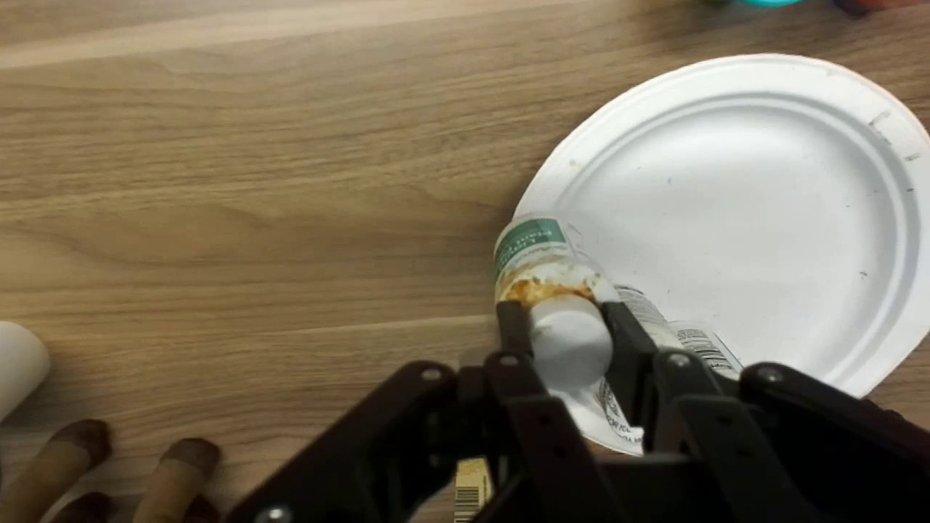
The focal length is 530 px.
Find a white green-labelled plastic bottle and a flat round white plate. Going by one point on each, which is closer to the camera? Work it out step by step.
White green-labelled plastic bottle: pixel (543, 263), depth ≈ 18.0 cm
Flat round white plate: pixel (755, 199), depth ≈ 26.9 cm
Depths: 18.0 < 26.9
Answer: white green-labelled plastic bottle
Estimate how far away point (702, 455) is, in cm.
8.9
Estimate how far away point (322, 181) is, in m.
0.272
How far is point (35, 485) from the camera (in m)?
0.286
